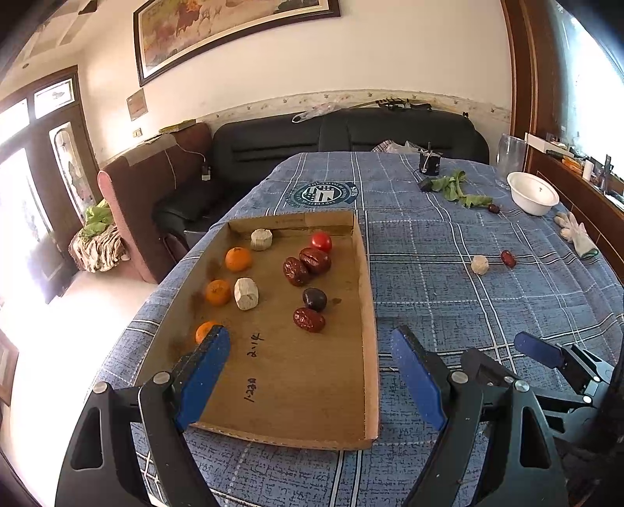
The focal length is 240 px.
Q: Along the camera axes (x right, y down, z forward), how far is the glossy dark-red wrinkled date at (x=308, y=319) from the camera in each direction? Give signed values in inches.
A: (-0.1, 2.2, 9.0)
